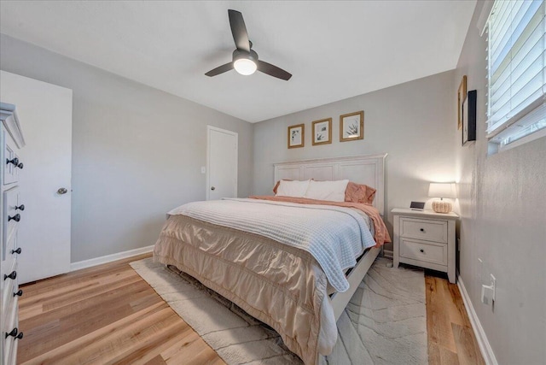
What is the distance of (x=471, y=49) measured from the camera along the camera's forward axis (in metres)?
1.63

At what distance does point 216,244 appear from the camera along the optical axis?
5.41 ft

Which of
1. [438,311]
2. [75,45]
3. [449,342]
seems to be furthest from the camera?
[75,45]

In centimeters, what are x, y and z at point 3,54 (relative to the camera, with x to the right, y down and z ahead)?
(-250, -119, 187)

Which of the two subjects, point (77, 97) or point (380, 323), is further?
point (77, 97)

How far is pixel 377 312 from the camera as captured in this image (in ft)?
5.00

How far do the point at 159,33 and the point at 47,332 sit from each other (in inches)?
96.1

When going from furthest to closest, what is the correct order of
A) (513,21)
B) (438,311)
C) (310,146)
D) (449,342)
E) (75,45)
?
1. (310,146)
2. (75,45)
3. (438,311)
4. (449,342)
5. (513,21)

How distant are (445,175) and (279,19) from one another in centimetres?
248

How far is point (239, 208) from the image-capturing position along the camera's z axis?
1865 millimetres

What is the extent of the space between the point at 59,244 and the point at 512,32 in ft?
12.2

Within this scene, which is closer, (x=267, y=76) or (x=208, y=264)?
(x=208, y=264)

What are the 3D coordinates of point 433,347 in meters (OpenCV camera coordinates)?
(0.97, 0.99, 1.21)

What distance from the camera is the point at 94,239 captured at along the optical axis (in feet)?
7.79

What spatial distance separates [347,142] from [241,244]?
7.99ft

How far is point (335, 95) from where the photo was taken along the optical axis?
9.94ft

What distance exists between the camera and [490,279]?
1137mm

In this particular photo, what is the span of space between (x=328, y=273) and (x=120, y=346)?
52.3 inches

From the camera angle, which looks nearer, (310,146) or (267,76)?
(267,76)

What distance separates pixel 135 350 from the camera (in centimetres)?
119

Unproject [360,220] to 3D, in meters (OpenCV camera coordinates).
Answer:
(0.74, 0.33, 1.71)

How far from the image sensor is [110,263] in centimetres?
241

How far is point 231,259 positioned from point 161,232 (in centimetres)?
119
